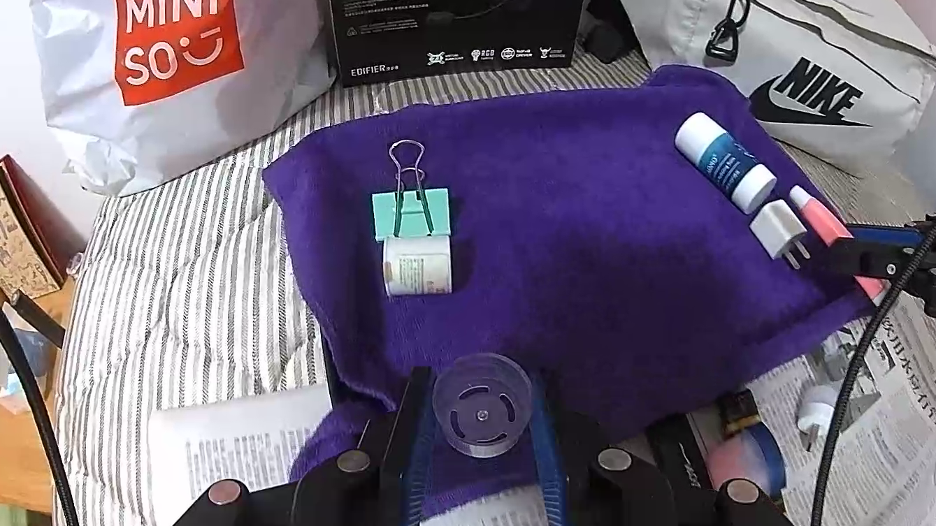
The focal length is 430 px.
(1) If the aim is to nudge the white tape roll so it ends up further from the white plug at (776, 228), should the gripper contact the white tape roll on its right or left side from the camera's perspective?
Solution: right
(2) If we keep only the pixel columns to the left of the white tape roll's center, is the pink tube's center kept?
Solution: no
